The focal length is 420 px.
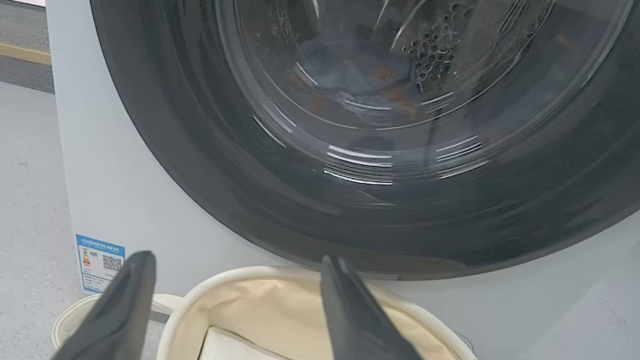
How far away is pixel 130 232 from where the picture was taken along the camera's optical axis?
49.4cm

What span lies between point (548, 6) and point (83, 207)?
511 millimetres

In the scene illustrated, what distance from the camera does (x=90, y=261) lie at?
531mm

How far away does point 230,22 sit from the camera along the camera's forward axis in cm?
37.3

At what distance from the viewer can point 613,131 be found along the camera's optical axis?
36.1 cm

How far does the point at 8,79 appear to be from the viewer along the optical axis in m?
1.15

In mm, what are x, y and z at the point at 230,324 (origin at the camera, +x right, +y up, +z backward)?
(-103, -168, -465)

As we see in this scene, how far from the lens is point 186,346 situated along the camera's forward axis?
401 mm

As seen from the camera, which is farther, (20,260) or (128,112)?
(20,260)

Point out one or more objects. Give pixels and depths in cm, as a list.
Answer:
- washing machine door [186,137]: 37.7 cm

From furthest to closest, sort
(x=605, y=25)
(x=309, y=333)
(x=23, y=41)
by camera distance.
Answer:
(x=23, y=41), (x=309, y=333), (x=605, y=25)

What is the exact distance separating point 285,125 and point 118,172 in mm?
198

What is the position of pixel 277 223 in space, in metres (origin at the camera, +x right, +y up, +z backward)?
(-0.043, -0.044, -0.416)

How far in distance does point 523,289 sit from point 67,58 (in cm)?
53.6

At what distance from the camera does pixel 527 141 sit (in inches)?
15.44

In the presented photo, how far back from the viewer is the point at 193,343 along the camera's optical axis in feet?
1.40

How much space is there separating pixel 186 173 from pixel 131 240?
173 millimetres

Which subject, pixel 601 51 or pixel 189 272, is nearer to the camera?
pixel 601 51
